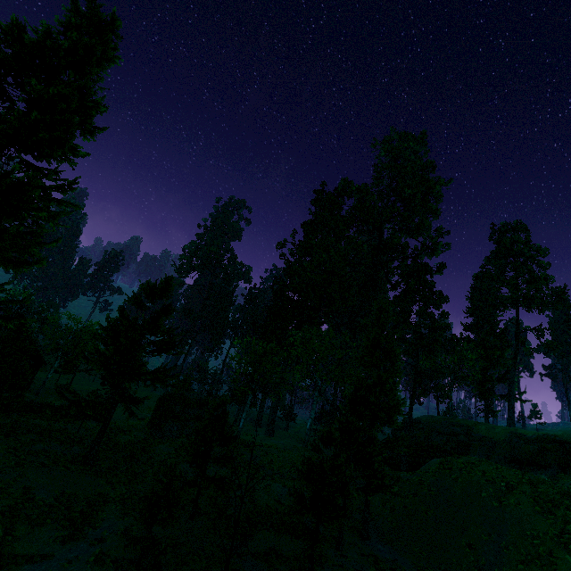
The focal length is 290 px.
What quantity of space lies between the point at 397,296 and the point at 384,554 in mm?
32641

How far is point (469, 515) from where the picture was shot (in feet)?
57.2

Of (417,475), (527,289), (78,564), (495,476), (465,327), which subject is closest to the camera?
(78,564)

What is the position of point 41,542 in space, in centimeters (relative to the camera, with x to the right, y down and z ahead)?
(-1074, 1133, 1257)

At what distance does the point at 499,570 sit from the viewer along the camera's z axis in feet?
46.9

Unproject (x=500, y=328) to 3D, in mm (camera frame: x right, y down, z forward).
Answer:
(41201, 8274, 54594)

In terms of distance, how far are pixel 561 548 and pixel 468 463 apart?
6.71 metres

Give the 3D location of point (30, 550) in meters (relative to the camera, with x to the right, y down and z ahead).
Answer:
(-10.71, 11.16, 12.01)

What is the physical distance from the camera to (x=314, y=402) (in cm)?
3928

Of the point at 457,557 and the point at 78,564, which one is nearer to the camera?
the point at 78,564

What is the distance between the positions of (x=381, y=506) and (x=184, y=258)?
205 feet

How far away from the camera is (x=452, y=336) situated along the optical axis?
40562 millimetres

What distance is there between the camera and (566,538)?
13484mm

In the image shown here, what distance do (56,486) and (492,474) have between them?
26603mm

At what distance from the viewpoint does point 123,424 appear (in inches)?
1326

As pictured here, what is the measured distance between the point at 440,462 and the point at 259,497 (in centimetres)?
1379

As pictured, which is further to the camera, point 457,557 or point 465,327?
point 465,327

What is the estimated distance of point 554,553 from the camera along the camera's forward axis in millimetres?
13227

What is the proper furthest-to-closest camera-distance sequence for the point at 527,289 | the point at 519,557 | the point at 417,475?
the point at 527,289, the point at 417,475, the point at 519,557

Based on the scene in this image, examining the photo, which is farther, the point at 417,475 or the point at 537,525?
the point at 417,475

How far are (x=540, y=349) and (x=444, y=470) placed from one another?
72.6 meters

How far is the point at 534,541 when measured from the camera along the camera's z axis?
45.7 ft

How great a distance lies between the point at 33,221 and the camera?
42.6 ft
